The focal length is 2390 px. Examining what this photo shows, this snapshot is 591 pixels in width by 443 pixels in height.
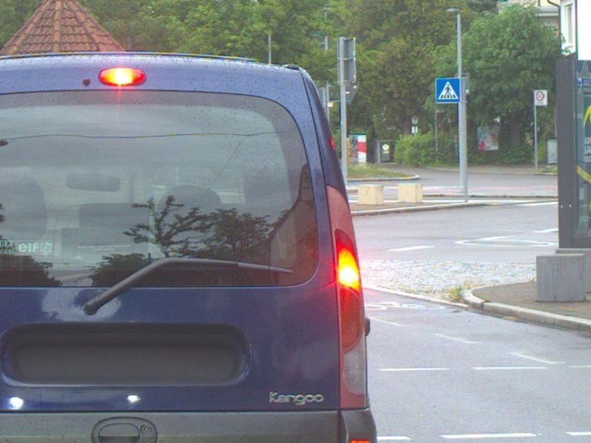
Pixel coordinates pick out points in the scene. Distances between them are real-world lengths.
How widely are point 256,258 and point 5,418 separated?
0.98 m

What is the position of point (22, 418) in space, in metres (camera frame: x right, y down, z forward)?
(-0.81, 0.58, 7.06)

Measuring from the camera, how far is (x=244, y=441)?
7.10m

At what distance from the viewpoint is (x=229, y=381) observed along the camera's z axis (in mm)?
7052

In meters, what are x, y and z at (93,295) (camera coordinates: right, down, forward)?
(-0.60, 0.22, 7.10)

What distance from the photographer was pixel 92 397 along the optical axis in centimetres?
710

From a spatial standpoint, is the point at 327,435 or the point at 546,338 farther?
the point at 546,338

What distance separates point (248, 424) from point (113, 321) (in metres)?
0.50

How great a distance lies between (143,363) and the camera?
281 inches

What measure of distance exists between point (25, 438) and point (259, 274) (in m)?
0.86

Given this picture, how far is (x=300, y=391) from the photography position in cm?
714

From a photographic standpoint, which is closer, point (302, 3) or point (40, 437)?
point (40, 437)

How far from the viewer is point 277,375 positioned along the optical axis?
715cm

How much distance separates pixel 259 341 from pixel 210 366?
0.55 feet

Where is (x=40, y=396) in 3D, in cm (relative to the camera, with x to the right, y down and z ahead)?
(-76, 52, 706)

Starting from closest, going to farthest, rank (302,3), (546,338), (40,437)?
(40,437) → (546,338) → (302,3)

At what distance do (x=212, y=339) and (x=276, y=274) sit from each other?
0.97ft

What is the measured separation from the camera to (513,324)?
21.6 meters

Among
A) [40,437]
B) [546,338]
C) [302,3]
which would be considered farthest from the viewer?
[302,3]

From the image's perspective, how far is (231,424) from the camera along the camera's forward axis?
714 cm

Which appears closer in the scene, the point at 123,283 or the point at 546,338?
the point at 123,283

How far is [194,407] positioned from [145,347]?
9.2 inches

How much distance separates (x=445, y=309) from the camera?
2373 cm
